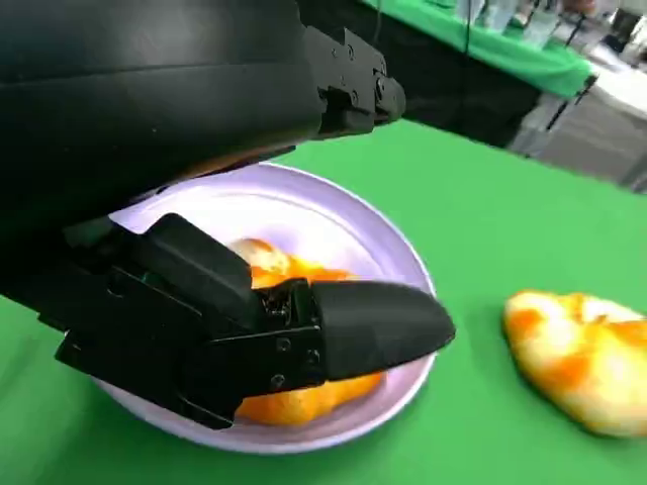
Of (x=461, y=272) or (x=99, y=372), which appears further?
(x=461, y=272)

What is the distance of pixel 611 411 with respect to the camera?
20.3 cm

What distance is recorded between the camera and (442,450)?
190 millimetres

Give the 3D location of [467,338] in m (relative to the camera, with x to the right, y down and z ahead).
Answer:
(0.088, 0.061, 0.252)

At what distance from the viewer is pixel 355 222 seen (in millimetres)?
292

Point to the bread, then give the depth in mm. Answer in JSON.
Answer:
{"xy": [303, 399], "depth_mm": 160}

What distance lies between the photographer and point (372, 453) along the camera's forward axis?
0.589 ft

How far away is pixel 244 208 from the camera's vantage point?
0.923ft

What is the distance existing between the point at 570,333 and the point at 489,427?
0.240 feet

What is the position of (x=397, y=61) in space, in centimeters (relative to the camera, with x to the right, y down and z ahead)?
(14.4, -38.4, 82.9)

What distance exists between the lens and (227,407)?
0.336 ft

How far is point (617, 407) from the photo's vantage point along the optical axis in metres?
0.202

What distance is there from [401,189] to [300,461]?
27.2 centimetres

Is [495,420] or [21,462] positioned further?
[495,420]

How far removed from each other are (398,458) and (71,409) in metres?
0.142

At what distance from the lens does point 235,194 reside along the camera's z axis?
0.286m

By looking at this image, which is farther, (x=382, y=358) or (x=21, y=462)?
(x=21, y=462)

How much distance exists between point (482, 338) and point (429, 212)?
14.0 centimetres

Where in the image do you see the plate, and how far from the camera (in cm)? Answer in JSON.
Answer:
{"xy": [335, 217], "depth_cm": 29.6}
